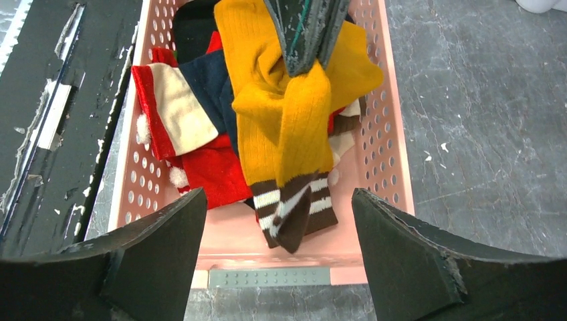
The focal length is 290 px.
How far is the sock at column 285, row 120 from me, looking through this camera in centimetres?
13.1

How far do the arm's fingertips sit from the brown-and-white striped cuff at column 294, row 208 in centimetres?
2.1

